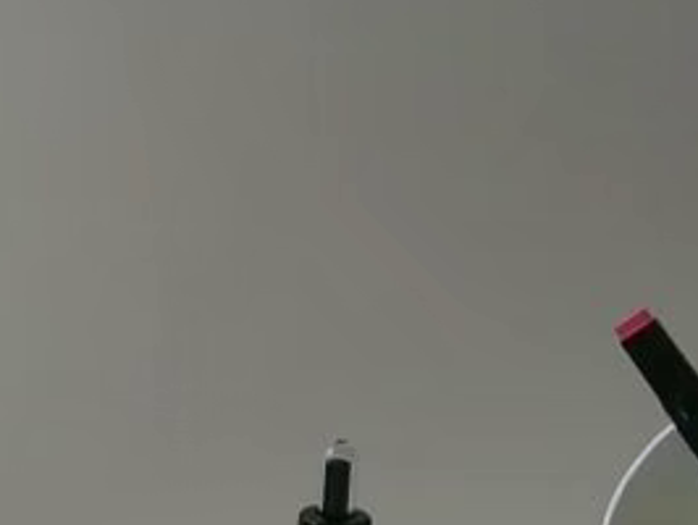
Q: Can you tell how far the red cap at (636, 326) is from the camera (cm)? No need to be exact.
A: 33 cm
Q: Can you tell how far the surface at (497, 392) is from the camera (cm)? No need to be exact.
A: 42 cm
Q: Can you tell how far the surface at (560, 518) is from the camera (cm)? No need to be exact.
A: 45 cm
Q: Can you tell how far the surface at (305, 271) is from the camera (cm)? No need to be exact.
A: 42 cm
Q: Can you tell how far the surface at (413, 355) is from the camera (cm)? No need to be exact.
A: 43 cm
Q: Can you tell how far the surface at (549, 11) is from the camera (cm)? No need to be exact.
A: 33 cm
